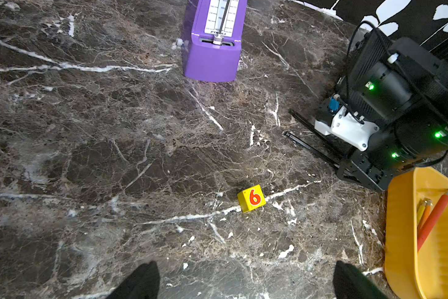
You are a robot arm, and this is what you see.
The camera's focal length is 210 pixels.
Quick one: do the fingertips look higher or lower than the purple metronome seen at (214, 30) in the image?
The fingertips are lower in the image.
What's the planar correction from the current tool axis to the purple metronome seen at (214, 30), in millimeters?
Go 51 mm to the left and 105 mm up.
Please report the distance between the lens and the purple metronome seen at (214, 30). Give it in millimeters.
300 mm, roughly.
